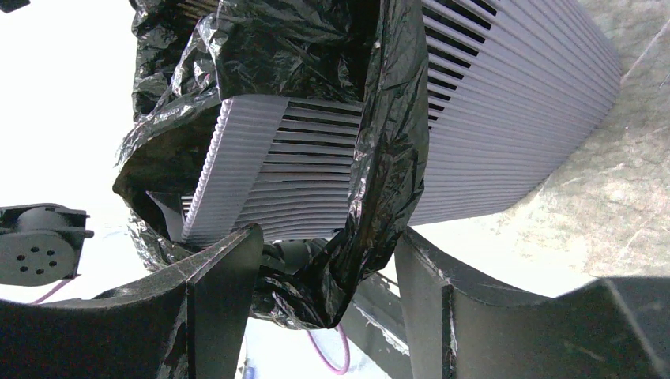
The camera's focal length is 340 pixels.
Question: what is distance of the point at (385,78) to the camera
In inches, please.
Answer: 3.7 in

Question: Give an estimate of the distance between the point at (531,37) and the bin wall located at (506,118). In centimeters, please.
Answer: 4.6 cm

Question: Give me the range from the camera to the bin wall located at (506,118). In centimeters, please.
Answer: 19.4 cm

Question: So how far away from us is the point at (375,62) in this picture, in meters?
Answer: 0.092 m

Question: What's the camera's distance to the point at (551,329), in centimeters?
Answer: 4.4 cm

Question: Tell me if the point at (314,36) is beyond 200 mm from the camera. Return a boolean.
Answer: false

